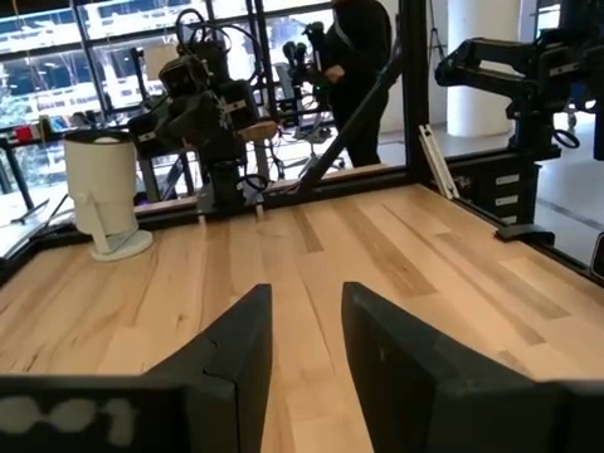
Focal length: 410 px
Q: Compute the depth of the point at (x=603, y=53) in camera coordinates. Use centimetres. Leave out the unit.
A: 71.7
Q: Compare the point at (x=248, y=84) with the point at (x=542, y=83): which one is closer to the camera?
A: point at (x=248, y=84)
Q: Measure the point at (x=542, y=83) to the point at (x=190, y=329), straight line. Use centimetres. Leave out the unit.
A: 75.4
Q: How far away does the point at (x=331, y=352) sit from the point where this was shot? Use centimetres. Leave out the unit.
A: 36.9
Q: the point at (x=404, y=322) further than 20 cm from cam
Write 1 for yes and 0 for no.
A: 0
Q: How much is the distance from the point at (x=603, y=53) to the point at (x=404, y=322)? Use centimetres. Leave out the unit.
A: 85.7
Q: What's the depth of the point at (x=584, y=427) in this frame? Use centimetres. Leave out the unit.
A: 3.9
